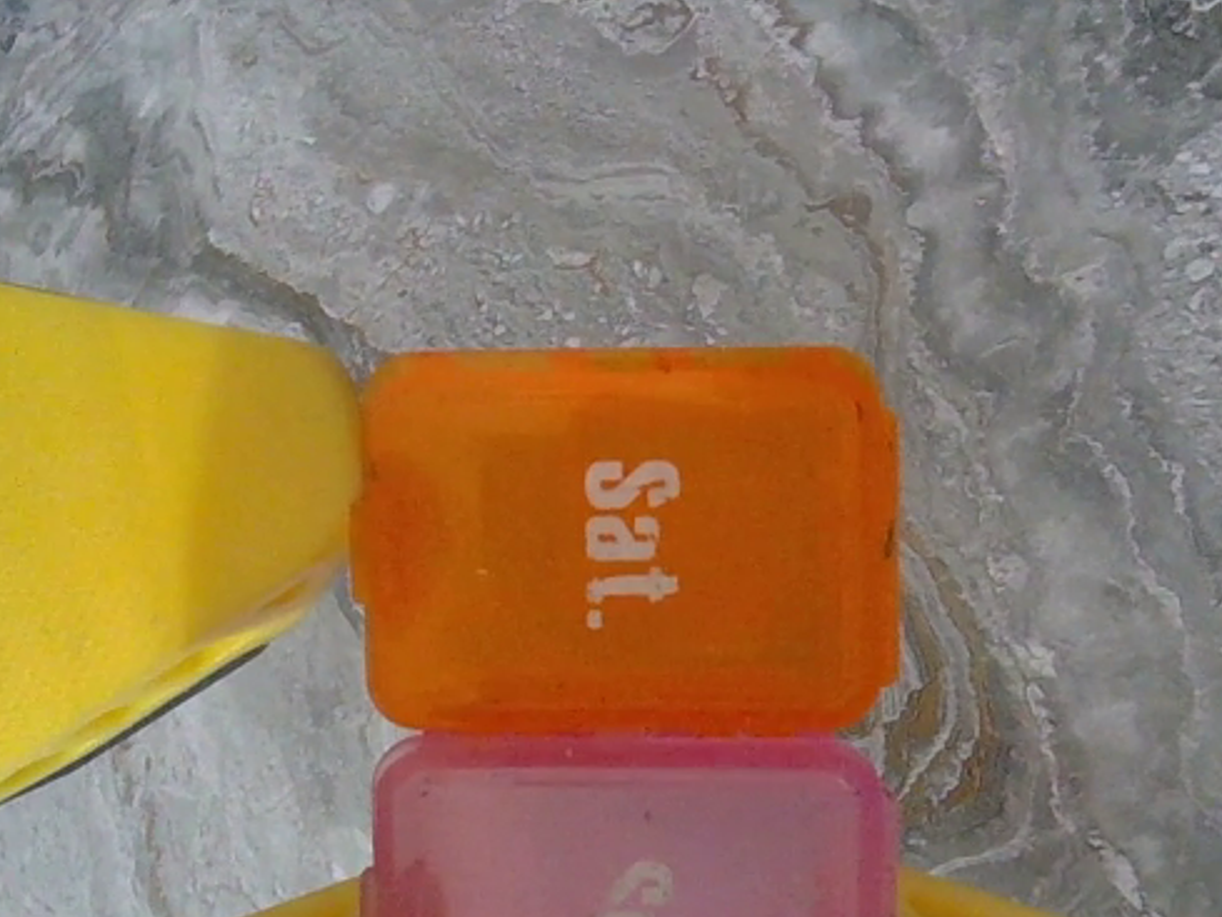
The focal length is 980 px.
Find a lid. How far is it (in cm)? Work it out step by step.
Location: (611, 540)
Opposite edges: (353, 540), (893, 540)
Size in pixels = 893 - 353 = 540 px
True size ≈ 4.0 cm
Distance = focal length × true size / size in pixels = 980 × 4.0 / 540 = 7.3 cm
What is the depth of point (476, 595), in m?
0.073
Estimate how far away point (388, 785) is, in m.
0.073
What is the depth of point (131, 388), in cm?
7.8
